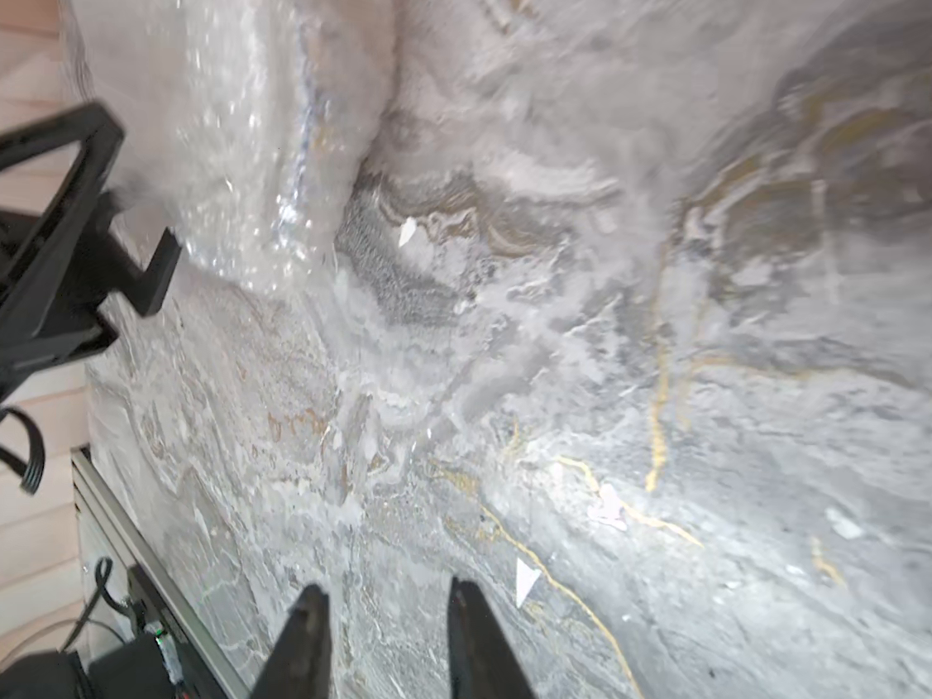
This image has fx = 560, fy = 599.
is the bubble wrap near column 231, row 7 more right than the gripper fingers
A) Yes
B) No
B
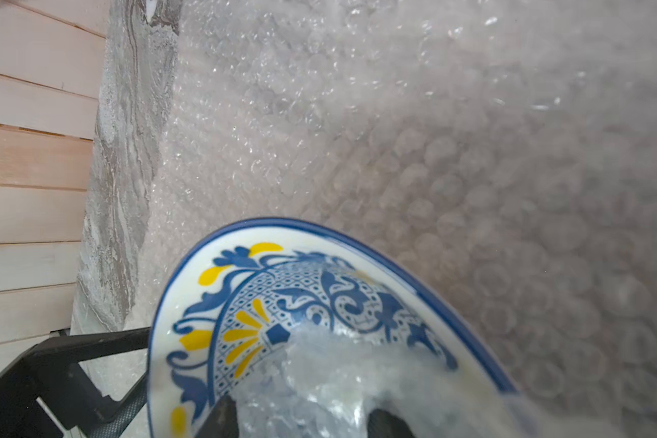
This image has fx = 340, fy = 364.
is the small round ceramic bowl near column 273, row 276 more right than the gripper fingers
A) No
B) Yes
A
